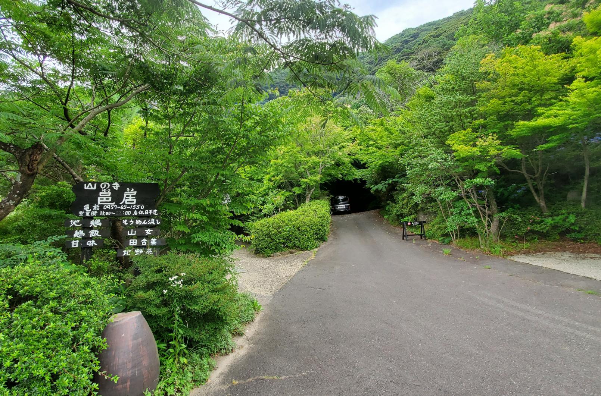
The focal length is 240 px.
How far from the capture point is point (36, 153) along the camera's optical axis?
3279mm

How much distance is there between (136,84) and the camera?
430 cm

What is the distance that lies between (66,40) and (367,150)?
11756 millimetres

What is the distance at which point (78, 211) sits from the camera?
10.7 ft

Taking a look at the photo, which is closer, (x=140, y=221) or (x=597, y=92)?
(x=140, y=221)

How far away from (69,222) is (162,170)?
133 centimetres

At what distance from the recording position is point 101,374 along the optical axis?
6.01 feet

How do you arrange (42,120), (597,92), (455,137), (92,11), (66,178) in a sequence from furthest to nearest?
1. (455,137)
2. (66,178)
3. (597,92)
4. (42,120)
5. (92,11)

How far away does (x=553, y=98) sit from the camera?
20.4 feet

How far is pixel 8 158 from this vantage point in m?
4.28

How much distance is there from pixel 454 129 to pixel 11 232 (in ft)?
38.5

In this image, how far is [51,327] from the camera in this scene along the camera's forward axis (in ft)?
5.32

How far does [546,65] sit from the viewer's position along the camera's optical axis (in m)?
5.88

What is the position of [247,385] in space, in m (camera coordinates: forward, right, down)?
(2.40, -0.53, 1.86)

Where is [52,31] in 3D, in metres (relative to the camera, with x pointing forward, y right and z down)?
(3.50, -3.58, -2.41)

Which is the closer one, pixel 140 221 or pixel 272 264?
pixel 140 221

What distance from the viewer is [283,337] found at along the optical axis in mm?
3305

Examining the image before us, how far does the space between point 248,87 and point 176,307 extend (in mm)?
2413

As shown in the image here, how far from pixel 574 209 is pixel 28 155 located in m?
12.1

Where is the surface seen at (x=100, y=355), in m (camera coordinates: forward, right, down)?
(1.92, -1.58, 1.25)

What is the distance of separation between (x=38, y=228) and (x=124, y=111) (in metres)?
2.80

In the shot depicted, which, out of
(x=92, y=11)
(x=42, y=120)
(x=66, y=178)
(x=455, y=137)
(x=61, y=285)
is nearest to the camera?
(x=61, y=285)
